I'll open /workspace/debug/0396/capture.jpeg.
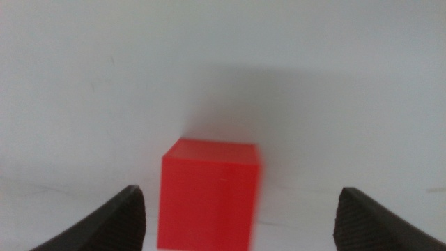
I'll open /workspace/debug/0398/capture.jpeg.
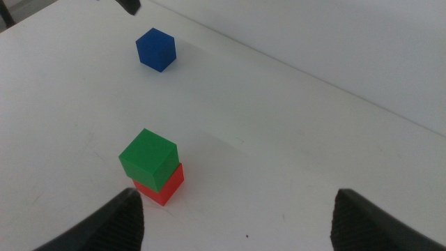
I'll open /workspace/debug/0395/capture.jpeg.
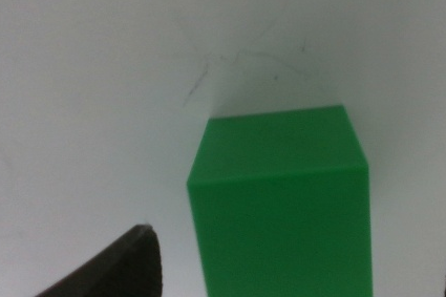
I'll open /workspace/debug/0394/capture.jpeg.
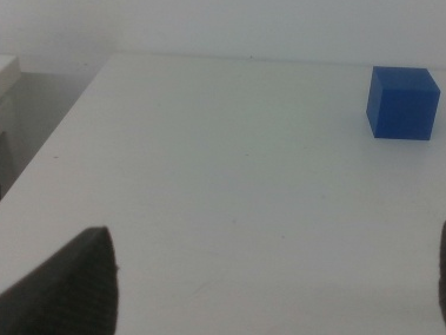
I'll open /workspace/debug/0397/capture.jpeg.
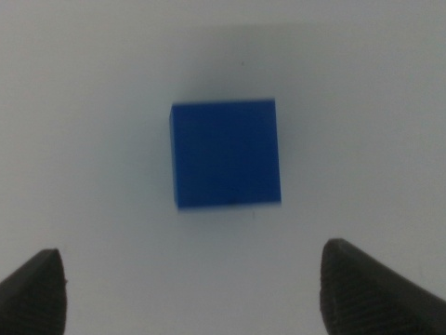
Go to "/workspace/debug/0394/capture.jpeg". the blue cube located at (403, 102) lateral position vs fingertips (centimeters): right by 12
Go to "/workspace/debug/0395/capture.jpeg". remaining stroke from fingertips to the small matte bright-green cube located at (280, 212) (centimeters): 1
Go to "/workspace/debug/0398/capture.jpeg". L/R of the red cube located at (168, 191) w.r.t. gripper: left
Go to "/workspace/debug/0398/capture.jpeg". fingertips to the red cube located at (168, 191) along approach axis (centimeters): 28
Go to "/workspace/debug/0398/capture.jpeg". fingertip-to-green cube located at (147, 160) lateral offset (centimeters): left by 10
